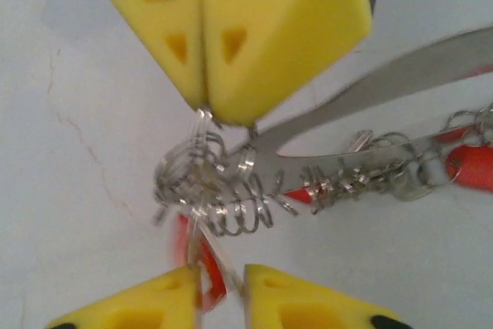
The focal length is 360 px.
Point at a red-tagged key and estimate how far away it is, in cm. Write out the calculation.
Location: (480, 168)
Edges: (476, 188), (478, 148)
Apparent span = √((478 - 476)² + (188 - 148)²) = 40 px
Actual span ≈ 2.0 cm
Distance from the camera = focal length × actual span / apparent span = 360 × 2.0 / 40 = 18.0 cm
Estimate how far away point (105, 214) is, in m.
0.262
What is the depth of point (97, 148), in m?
0.289
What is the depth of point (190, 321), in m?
0.069
